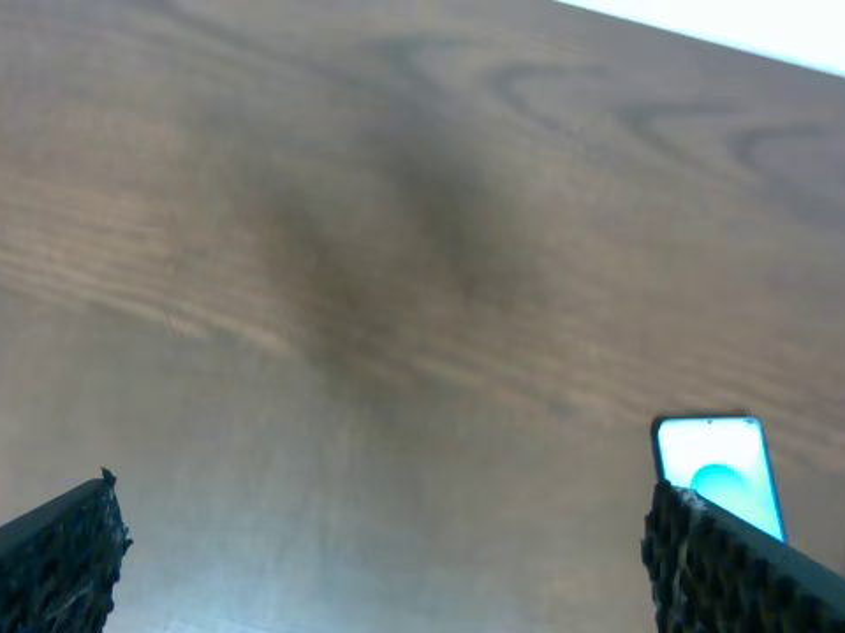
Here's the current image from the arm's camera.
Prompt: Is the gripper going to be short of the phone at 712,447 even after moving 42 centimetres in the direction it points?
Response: no

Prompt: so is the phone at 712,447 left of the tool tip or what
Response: no

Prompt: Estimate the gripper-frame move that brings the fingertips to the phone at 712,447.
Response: 20.7 centimetres right, 16.6 centimetres down, 22.3 centimetres forward

